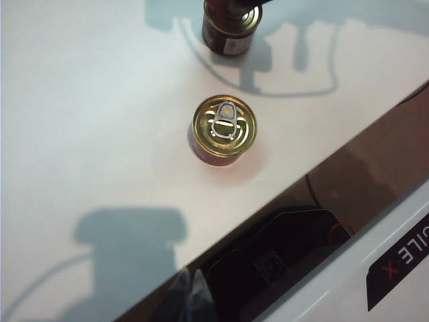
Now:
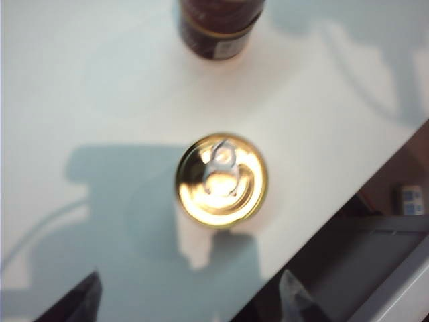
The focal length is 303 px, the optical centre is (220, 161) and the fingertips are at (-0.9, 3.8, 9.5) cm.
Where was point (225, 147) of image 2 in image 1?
[228, 105]
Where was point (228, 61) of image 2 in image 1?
[235, 58]
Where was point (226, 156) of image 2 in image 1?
[229, 111]
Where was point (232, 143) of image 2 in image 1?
[234, 103]
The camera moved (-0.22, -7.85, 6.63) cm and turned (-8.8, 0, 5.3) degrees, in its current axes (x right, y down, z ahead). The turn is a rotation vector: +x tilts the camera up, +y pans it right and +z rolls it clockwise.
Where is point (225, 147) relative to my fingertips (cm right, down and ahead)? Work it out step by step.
Same point in image 1: (228, 105)
Lens distortion: small
With the camera's turn undone = (228, 105) rotated by (8.8, 0, -5.3) degrees = (221, 55)
Disparity in y = 55 - 147 = -92 px
Pixels from centre = 55 - 161 = -106 px
Depth = (focal length * move down - pixels from centre * move ahead) / disparity = (303 * (-7.85) - (-106) * 6.63) / (-92) = (-2378.55 - (-702.78)) / (-92) = -1675.77 / (-92) = 18.2 cm
Right of the camera = (x - centre x) * depth / focal length = (225 - 220) * 18.2 / 303 = 0.3 cm
Down from the camera = (y - centre y) * depth / focal length = (147 - 161) * 18.2 / 303 = -0.8 cm
Offset = (right, down, depth) - fingertips = (0.3, -0.8, 18.2) - (-0.9, 3.8, 9.5) = (1.2, -4.6, 8.7) cm
Between the fingers? no
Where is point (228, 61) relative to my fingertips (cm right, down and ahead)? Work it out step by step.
Same point in image 1: (235, 58)
Lens distortion: small
With the camera's turn undone = (235, 58) rotated by (8.8, 0, -5.3) degrees = (224, 2)
Disparity in y = 2 - 61 = -59 px
Pixels from centre = 2 - 161 = -159 px
Depth = (focal length * move down - pixels from centre * move ahead) / disparity = (303 * (-7.85) - (-159) * 6.63) / (-59) = (-2378.55 - (-1054.17)) / (-59) = -1324.38 / (-59) = 22.4 cm
Right of the camera = (x - centre x) * depth / focal length = (228 - 220) * 22.4 / 303 = 0.6 cm
Down from the camera = (y - centre y) * depth / focal length = (61 - 161) * 22.4 / 303 = -7.4 cm
Offset = (right, down, depth) - fingertips = (0.6, -7.4, 22.4) - (-0.9, 3.8, 9.5) = (1.5, -11.2, 12.9) cm
Between the fingers? no
